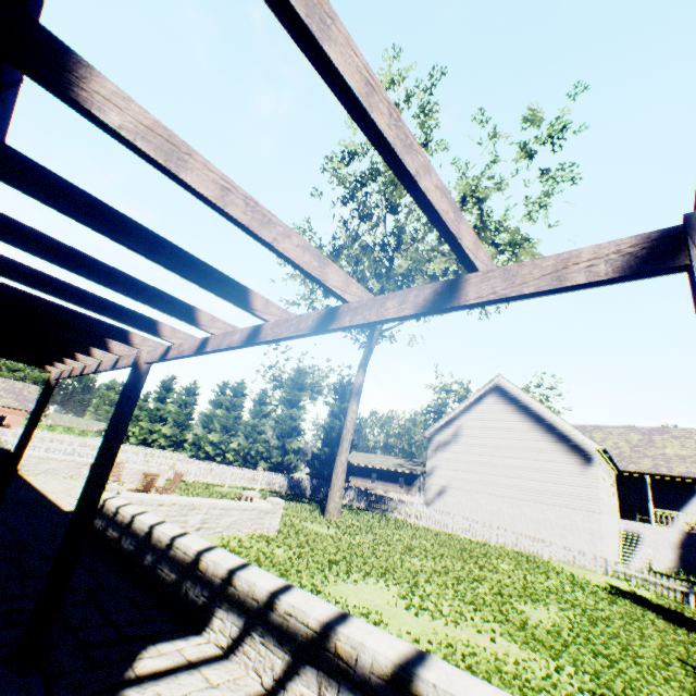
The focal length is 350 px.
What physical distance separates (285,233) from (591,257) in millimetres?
1364

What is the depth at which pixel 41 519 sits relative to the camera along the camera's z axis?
7.88m

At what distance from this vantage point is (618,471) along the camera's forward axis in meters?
25.5

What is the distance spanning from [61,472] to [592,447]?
2641cm

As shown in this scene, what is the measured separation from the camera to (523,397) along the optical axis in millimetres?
22812

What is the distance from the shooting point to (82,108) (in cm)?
117

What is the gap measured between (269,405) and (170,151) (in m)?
44.4

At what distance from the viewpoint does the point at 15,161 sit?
1.63m

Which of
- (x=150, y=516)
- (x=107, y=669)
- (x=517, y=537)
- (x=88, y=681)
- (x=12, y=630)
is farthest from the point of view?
(x=517, y=537)

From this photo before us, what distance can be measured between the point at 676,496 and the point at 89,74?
36.8m

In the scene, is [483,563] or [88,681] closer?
[88,681]

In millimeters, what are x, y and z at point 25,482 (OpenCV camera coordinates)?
(-11198, 4664, 12086)

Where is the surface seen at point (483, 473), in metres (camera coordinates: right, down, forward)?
(8.81, 8.17, 22.64)

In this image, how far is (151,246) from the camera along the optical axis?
6.73ft

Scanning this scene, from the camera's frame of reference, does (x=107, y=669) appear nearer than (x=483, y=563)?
Yes

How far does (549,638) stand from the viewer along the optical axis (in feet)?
23.9

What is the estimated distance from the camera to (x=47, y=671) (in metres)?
3.08

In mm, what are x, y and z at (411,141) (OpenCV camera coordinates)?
(223, -723, 1221)

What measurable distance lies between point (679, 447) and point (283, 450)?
3453cm

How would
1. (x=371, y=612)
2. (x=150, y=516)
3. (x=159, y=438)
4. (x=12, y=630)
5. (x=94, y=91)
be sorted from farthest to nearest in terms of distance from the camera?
(x=159, y=438) > (x=371, y=612) > (x=150, y=516) > (x=12, y=630) > (x=94, y=91)

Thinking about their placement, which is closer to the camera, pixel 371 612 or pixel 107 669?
pixel 107 669

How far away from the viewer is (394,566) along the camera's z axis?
996 cm

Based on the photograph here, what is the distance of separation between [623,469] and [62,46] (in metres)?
34.2
